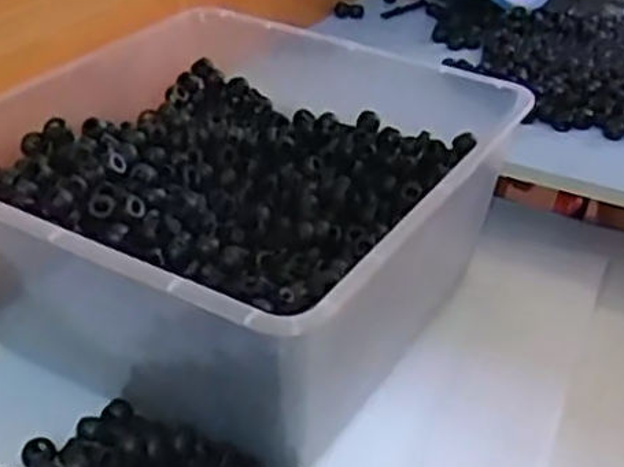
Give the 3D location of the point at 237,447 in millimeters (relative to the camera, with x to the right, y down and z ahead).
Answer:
(-39, 115, 496)

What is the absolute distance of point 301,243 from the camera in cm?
58.7

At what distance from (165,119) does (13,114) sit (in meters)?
0.119

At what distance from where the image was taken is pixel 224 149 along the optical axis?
662mm

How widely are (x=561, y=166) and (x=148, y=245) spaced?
0.314 meters

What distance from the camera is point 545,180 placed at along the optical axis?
2.203 feet

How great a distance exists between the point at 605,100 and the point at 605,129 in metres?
0.039

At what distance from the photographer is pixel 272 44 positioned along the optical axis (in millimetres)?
712

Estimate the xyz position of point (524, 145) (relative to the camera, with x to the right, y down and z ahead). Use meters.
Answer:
(0.166, -0.069, 0.679)

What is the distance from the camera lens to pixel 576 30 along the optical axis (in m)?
0.888

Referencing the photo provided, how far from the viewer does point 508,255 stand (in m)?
0.673

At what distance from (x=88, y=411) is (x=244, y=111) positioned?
0.897 feet

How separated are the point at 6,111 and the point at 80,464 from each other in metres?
0.236

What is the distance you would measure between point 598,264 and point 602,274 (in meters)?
0.010

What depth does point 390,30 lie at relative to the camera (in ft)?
3.118

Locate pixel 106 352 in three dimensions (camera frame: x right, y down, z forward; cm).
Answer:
(-11.4, 6.6, 51.5)

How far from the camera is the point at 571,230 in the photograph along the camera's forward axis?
0.724 metres

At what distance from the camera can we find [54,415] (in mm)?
542
